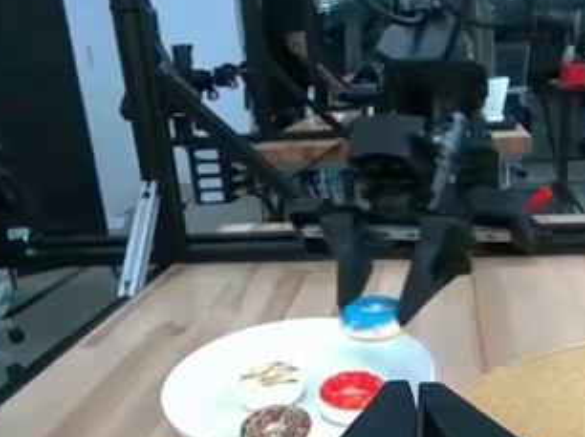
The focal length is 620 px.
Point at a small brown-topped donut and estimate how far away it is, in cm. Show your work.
Position in the image: (278, 426)
Opposite edges: (241, 426), (310, 426)
Size in the image = 310 − 241 = 69 px
True size ≈ 4.5 cm
Distance = focal length × true size / size in the image = 620 × 4.5 / 69 = 40.4 cm
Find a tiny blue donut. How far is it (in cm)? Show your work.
Position in the image: (371, 313)
Opposite edges: (341, 318), (396, 318)
Size in the image = 396 − 341 = 55 px
True size ≈ 3.8 cm
Distance = focal length × true size / size in the image = 620 × 3.8 / 55 = 42.8 cm
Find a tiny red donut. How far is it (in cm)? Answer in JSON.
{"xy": [350, 388], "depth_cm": 43.2}
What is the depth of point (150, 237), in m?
0.755
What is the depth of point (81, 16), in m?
3.122
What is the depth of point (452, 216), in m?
0.438
